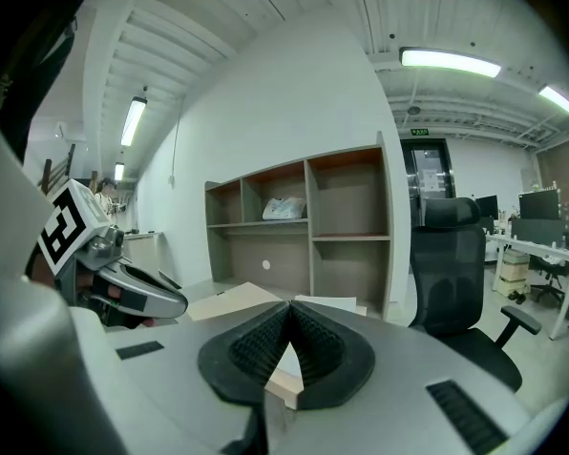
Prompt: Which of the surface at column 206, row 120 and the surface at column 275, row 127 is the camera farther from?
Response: surface at column 206, row 120

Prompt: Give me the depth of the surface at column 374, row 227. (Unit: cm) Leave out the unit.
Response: 48.5

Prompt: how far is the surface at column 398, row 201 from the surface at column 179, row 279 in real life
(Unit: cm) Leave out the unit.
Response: 208.9

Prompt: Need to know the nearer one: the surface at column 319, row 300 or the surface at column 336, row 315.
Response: surface at column 336, row 315

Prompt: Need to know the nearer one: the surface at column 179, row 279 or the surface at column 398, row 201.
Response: surface at column 398, row 201

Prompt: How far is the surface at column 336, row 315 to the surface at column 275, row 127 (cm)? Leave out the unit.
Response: 84.4

